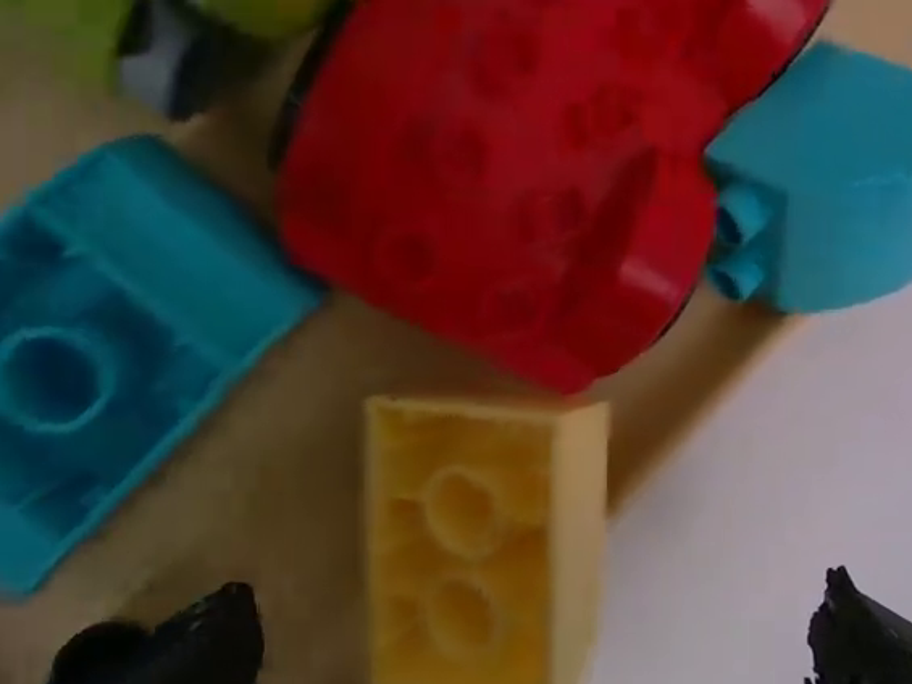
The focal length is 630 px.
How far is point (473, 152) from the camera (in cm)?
8.5
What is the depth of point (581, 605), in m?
0.094
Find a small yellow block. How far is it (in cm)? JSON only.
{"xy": [470, 571], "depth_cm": 8.9}
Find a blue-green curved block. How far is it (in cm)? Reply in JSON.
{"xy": [888, 179], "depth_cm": 8.9}
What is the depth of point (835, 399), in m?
0.139
